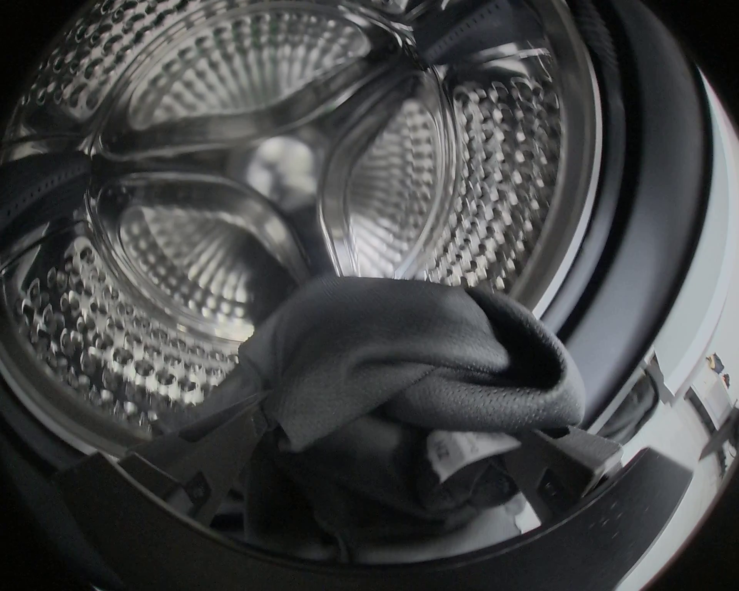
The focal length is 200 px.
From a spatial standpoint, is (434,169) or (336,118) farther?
(434,169)

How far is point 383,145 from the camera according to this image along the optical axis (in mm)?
217

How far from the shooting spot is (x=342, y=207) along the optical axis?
0.22 m

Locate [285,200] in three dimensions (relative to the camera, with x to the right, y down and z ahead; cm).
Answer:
(-8.9, -10.1, 19.2)

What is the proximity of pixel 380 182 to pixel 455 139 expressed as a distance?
0.413ft

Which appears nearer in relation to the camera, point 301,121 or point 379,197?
point 301,121

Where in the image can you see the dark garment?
(416, 362)

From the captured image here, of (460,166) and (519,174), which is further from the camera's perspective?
(460,166)

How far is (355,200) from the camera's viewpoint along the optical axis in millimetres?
233

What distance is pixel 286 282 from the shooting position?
247 millimetres

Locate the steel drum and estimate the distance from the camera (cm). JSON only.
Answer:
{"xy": [193, 254], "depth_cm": 19.4}

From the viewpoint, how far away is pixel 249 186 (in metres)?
0.17

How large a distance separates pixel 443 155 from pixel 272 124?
231 mm

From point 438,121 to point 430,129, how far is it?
17 millimetres

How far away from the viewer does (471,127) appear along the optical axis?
18.6 cm

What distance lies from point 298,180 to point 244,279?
14.1 cm

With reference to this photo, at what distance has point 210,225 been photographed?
0.18m

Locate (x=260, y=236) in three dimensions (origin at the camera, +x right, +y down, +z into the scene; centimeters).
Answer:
(-12.2, -6.6, 20.2)

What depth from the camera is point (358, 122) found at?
18.0 centimetres
